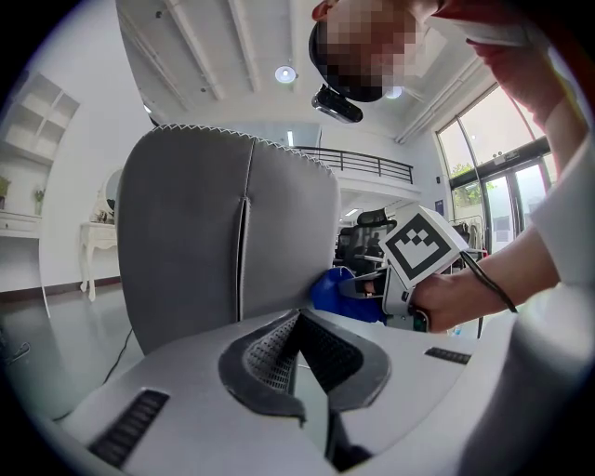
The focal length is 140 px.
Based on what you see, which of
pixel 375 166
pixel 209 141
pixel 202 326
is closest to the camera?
pixel 209 141

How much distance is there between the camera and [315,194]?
0.191 metres

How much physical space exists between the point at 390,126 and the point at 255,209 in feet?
21.049

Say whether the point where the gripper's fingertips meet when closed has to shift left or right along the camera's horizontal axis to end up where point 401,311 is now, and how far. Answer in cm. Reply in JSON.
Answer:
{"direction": "right", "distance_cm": 10.7}

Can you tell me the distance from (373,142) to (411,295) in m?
5.693

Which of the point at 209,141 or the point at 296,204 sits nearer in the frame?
the point at 209,141

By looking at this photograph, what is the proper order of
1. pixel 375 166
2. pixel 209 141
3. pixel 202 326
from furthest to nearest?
pixel 375 166 > pixel 202 326 > pixel 209 141

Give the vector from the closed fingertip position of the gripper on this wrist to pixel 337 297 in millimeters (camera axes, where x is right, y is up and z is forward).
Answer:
(61, -44, 121)

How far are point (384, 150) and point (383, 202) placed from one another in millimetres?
1932

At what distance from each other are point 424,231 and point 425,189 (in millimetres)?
5319

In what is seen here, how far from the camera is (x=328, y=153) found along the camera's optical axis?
376.0 centimetres

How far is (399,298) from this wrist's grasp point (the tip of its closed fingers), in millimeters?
103

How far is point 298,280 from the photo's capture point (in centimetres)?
21.3

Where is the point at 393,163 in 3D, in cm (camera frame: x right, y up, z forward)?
(317.5, 257.6, 376.7)

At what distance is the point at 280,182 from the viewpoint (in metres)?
0.165

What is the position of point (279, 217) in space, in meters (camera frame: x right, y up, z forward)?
(-0.023, 0.030, 0.175)

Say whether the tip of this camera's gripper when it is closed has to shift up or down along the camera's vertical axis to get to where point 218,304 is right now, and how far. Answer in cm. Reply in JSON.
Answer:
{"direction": "down", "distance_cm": 3.3}

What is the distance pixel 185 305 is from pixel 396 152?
620.5cm

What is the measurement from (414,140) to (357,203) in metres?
3.216

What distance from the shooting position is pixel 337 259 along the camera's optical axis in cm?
263.1

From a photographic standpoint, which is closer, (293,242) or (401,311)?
(401,311)

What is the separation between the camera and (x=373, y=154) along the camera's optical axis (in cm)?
397.1

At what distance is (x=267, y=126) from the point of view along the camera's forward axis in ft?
14.260

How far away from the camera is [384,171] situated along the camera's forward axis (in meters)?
3.816

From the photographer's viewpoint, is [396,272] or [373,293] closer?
[396,272]

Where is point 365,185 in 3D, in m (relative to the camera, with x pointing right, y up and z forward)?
(1.911, 1.558, 3.563)

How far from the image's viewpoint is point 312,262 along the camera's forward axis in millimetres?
218
